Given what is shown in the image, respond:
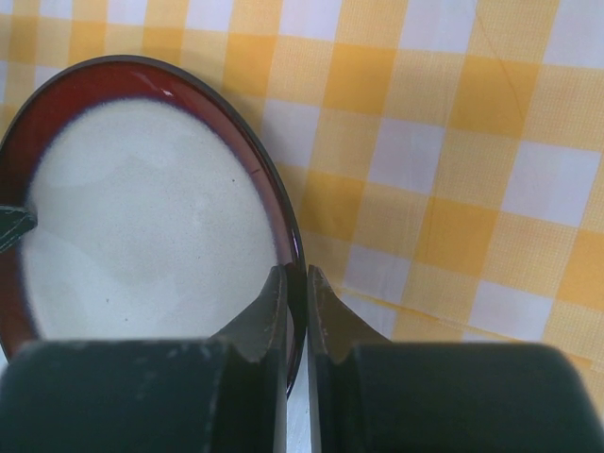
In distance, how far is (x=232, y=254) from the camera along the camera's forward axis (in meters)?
0.171

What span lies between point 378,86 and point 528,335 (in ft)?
0.356

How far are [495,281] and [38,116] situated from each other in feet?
0.767

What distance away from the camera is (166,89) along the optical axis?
172 mm

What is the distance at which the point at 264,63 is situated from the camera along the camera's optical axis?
161 mm

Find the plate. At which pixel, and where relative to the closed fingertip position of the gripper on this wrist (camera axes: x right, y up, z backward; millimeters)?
[142,217], offset (-81, 22, -41)

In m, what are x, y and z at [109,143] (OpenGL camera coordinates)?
(-0.101, 0.043, -0.192)

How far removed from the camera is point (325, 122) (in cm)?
15.3

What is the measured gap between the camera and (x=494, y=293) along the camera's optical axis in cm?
13.6

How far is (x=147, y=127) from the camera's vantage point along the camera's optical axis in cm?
18.2

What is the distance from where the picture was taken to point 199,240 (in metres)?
0.178

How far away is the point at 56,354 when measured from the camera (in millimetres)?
34

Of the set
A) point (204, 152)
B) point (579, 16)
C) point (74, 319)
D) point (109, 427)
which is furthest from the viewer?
point (74, 319)

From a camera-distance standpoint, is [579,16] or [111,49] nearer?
[579,16]

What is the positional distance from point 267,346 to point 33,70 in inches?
9.09

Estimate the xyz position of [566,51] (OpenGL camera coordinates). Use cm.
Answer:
(9.0, 5.9, -12.5)

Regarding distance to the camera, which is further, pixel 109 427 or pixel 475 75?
pixel 475 75

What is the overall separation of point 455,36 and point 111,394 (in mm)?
152
